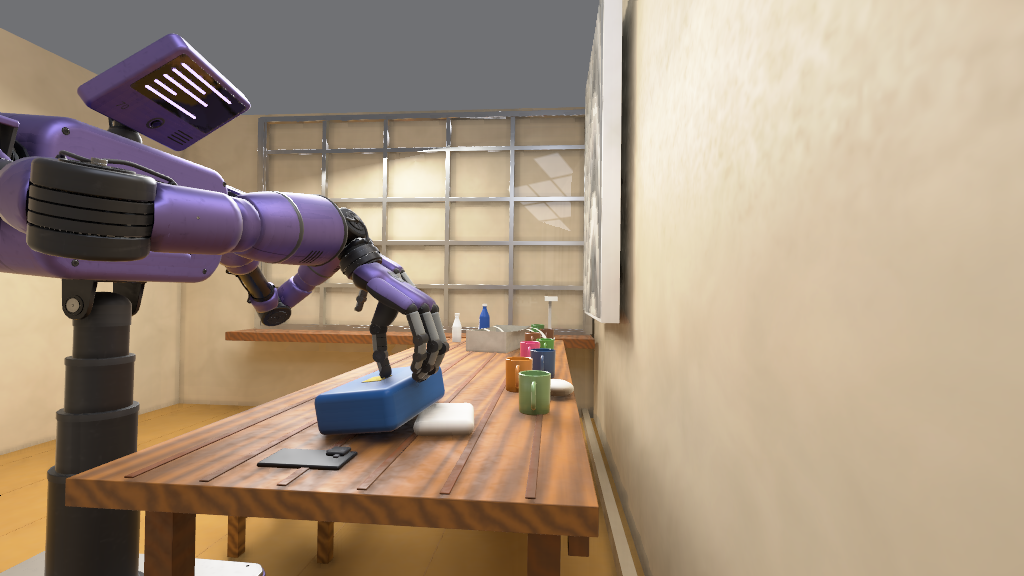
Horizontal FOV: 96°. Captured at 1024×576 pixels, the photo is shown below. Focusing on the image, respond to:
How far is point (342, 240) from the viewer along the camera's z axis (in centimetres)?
91.7

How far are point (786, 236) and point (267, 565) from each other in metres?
2.01

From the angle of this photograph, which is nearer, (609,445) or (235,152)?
(609,445)

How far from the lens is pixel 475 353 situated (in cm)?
233.8

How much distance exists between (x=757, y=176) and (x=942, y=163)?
0.38 metres

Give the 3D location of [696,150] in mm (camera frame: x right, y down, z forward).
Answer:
(450, -336, 1123)

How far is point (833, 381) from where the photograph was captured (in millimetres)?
566

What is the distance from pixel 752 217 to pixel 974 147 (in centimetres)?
42.4

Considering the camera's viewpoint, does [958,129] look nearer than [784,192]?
Yes

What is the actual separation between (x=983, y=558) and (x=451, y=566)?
67.03 inches

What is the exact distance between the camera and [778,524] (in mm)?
698

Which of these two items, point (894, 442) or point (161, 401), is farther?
point (161, 401)

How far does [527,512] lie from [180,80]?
3.908ft

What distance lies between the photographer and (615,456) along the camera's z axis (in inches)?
97.79

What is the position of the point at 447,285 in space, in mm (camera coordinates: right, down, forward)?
(-547, -21, 3900)

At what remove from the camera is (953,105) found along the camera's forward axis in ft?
1.31

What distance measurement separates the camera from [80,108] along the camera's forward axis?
3264 mm

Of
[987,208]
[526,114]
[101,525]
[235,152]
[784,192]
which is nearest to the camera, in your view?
[987,208]

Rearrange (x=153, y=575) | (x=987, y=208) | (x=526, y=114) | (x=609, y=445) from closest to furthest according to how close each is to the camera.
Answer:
1. (x=987, y=208)
2. (x=153, y=575)
3. (x=609, y=445)
4. (x=526, y=114)

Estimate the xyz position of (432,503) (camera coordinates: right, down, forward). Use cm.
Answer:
(-11.9, 32.2, 68.7)

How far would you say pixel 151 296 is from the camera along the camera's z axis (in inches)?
151.88

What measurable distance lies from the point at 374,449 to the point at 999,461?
33.86 inches

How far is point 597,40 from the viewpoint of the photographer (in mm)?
2288
